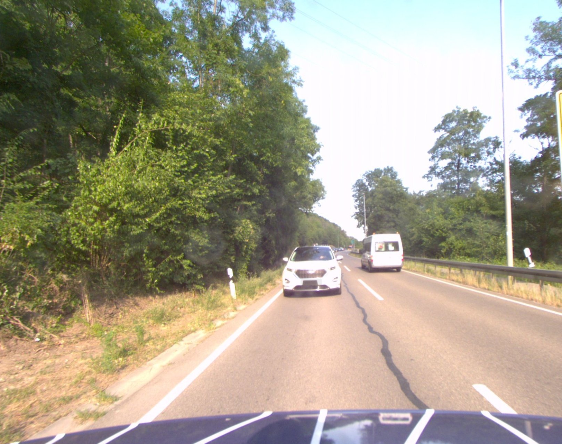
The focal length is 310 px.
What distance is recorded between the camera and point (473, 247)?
21.7 meters

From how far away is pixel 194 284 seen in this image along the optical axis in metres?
10.1

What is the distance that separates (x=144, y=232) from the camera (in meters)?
8.15

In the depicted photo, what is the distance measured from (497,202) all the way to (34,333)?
28.2 m

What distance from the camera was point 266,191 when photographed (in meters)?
16.2

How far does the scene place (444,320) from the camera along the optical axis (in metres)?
6.34

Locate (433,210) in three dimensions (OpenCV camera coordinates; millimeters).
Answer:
(14129, -1044, 27600)

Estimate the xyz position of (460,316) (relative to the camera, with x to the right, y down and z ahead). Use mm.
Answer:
(4112, 2147, 6546)

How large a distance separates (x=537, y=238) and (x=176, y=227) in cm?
2995

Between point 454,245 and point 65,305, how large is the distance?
84.4 ft

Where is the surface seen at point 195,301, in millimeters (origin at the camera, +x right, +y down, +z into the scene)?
(-2526, 2434, 9843)

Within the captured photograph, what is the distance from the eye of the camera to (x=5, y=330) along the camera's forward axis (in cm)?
571

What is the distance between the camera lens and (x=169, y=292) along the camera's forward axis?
32.4 feet

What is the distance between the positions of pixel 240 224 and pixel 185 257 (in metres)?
3.38

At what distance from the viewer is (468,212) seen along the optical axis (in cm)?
2473

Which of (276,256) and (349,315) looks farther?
(276,256)

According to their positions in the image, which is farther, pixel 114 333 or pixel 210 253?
pixel 210 253

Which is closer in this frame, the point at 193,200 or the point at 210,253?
the point at 193,200

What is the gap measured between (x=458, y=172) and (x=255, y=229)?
25890 mm

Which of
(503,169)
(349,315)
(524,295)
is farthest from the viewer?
(503,169)

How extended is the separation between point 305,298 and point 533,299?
6.80 meters

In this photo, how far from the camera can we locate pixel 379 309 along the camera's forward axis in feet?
25.9

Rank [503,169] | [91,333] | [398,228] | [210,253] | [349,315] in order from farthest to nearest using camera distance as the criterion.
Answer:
[398,228]
[503,169]
[210,253]
[349,315]
[91,333]
